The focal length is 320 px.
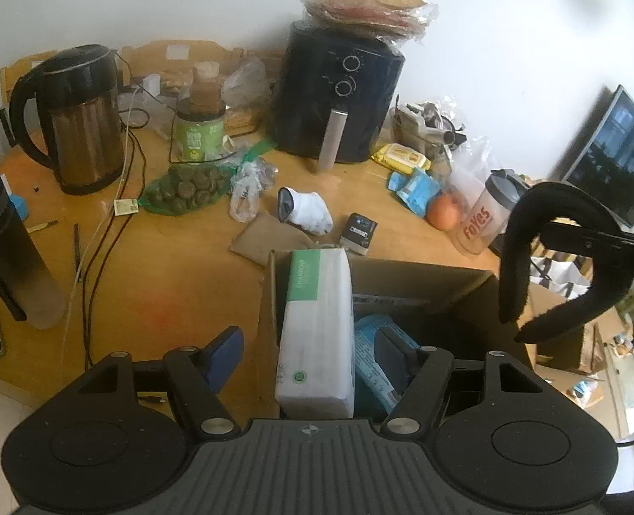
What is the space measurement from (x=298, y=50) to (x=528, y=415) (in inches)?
24.52

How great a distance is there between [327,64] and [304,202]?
272 millimetres

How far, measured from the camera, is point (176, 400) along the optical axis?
70 mm

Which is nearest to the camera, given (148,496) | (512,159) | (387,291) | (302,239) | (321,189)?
(148,496)

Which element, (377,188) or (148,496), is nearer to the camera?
(148,496)

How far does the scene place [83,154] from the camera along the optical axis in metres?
0.42

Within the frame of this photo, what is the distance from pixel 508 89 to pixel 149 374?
1.23 meters

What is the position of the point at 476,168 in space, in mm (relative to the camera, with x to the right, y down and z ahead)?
(389, -217, 673)

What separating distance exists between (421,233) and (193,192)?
43.7 centimetres

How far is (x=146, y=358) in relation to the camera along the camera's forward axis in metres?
0.33

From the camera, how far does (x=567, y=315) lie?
0.19 m

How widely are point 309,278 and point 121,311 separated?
28.4 cm

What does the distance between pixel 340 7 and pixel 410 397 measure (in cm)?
56.5

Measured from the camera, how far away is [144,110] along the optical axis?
0.62 metres

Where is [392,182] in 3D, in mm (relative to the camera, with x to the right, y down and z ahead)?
(171, -170, 688)

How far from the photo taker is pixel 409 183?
2.160 ft

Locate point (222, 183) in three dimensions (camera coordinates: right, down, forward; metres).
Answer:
(-0.164, -0.130, 0.520)

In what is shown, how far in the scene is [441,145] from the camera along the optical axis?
68.5cm

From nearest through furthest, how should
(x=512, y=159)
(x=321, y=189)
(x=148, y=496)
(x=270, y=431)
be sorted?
(x=148, y=496) → (x=270, y=431) → (x=321, y=189) → (x=512, y=159)

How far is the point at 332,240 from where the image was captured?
537 millimetres

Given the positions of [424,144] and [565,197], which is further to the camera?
[424,144]

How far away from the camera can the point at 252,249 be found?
1.532 ft

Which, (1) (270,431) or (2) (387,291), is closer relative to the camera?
(1) (270,431)
